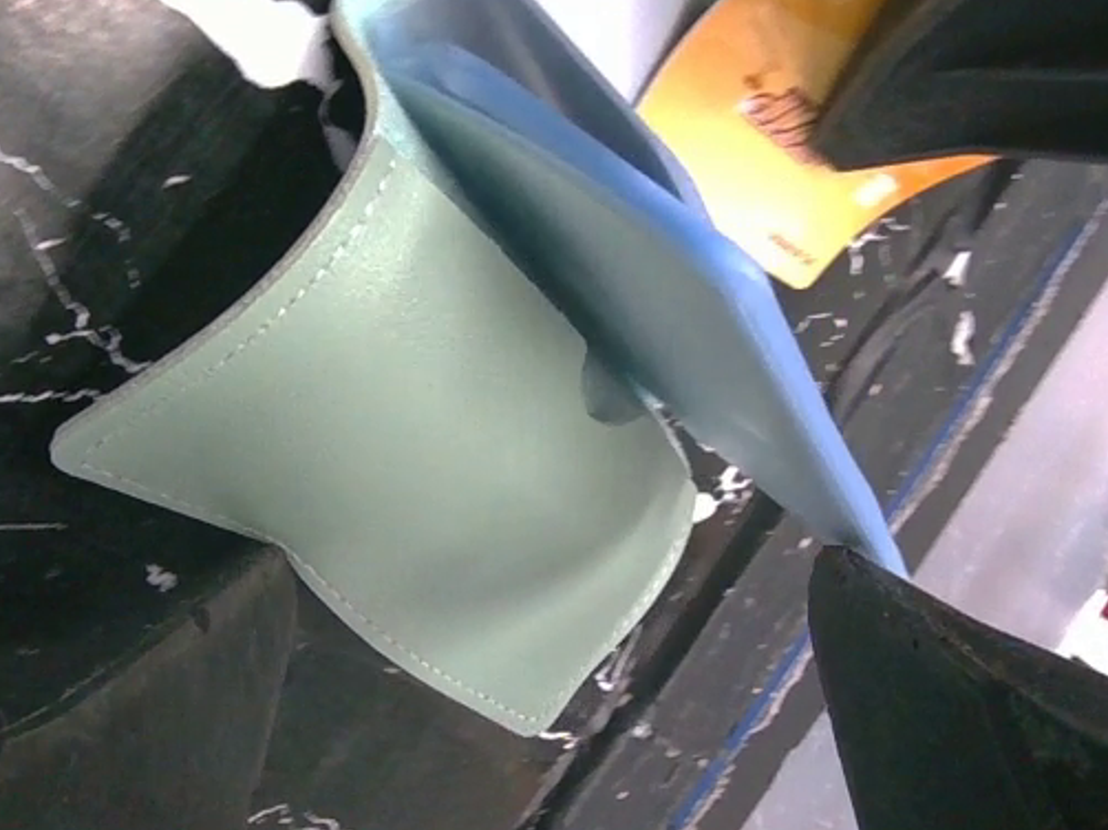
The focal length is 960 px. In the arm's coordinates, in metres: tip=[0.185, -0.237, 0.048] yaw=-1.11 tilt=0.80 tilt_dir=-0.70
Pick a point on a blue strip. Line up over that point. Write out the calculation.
Blue strip: at (691, 809)
Where the gripper would land: (515, 540)
Error right in the picture ≈ 0.094 m
Error up in the picture ≈ -0.185 m
Picture right, in the arm's axes = (cos(yaw), sin(yaw)) = (cos(-1.11), sin(-1.11)) = (0.445, -0.896)
Picture up, in the arm's axes = (-sin(yaw), cos(yaw)) = (0.896, 0.445)
Move = error right × picture right + error up × picture up = 0.094 × (0.445, -0.896) + (-0.185) × (0.896, 0.445) = (-0.124, -0.167) m
Goal = tip + move = (0.185, -0.237) + (-0.124, -0.167) = (0.061, -0.404) m
Distance to move = √((-0.124)² + (-0.167)²) = 0.208 m
Lined up before moving (within 0.02 m)? 0.208 ≥ 0.02, so no
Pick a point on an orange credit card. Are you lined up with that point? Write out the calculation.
Orange credit card: at (738, 91)
Where the gripper would land: (515, 540)
Error right in the picture ≈ 0.067 m
Error up in the picture ≈ 0.056 m
Picture right, in the arm's axes = (cos(yaw), sin(yaw)) = (cos(-1.11), sin(-1.11)) = (0.445, -0.896)
Picture up, in the arm's axes = (-sin(yaw), cos(yaw)) = (0.896, 0.445)
Move = error right × picture right + error up × picture up = 0.067 × (0.445, -0.896) + 0.056 × (0.896, 0.445) = (0.080, -0.035) m
Goal = tip + move = (0.185, -0.237) + (0.080, -0.035) = (0.265, -0.272) m
Distance to move = √(0.080² + (-0.035)²) = 0.087 m
Lined up (within 0.02 m)? 0.087 ≥ 0.02, so no
